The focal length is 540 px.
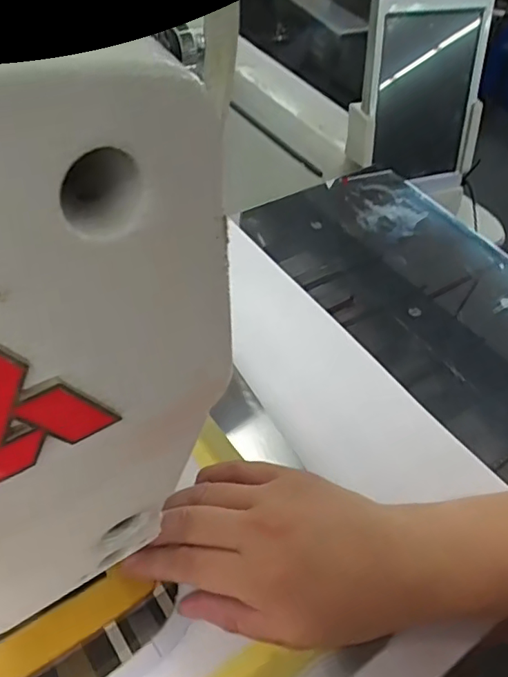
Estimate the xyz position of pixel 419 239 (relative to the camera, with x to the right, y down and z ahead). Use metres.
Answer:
(0.146, -0.087, 0.491)

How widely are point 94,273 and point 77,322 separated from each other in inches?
0.42

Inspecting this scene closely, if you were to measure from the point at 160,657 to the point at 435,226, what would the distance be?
15.91 inches

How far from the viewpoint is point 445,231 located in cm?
48.9

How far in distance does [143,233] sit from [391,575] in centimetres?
21.1

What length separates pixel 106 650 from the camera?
248mm

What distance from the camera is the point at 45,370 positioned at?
96 millimetres

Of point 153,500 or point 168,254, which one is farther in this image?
point 153,500

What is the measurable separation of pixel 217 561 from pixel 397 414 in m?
0.17

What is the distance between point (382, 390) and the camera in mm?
366

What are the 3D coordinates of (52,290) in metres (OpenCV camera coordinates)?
(-0.032, -0.008, 0.087)

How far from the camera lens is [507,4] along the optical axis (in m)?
1.89

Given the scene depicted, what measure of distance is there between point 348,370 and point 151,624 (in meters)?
0.20

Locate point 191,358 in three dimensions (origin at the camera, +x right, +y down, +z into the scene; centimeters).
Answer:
(-1.4, 0.4, 12.0)

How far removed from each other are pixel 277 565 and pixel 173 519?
0.05 meters

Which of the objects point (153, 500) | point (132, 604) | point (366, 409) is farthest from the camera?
point (366, 409)

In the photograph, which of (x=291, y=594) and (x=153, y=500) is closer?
(x=153, y=500)

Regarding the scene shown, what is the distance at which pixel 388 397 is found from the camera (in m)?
0.36

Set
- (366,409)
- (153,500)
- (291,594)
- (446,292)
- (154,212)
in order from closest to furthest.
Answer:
(154,212) → (153,500) → (291,594) → (366,409) → (446,292)

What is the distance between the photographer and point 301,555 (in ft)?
0.78

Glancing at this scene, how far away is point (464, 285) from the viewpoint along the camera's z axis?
17.62 inches

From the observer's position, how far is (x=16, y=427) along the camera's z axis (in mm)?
97

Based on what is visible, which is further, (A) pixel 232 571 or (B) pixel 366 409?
(B) pixel 366 409
